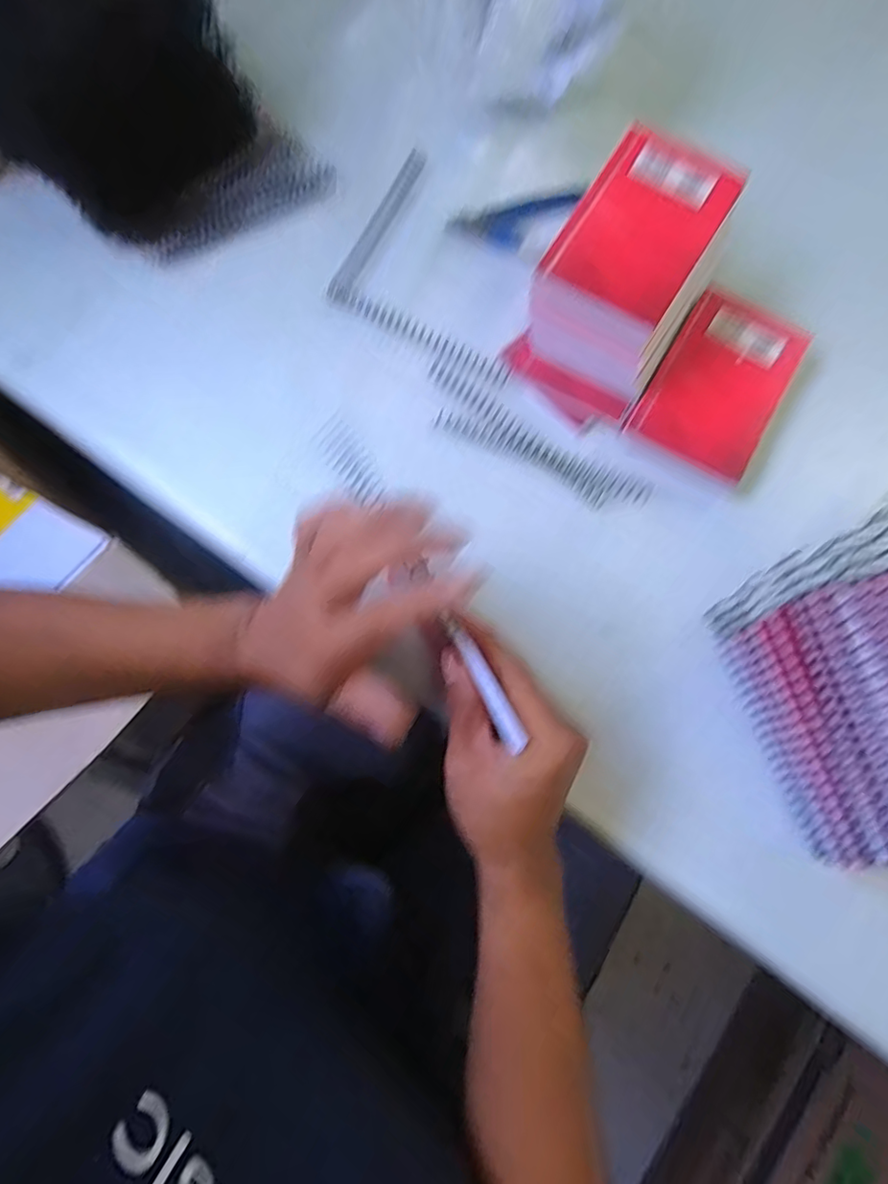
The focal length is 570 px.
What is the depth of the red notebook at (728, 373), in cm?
38.5
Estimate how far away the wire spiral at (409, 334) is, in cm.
40.7
